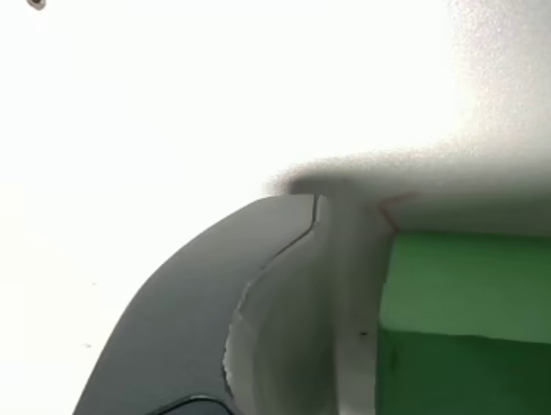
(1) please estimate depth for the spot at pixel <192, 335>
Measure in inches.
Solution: Looks like 3.3 in.
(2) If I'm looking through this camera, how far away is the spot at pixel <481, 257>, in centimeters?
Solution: Its depth is about 12.7 cm.
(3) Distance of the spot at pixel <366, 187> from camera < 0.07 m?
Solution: no
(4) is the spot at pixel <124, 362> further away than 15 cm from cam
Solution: no
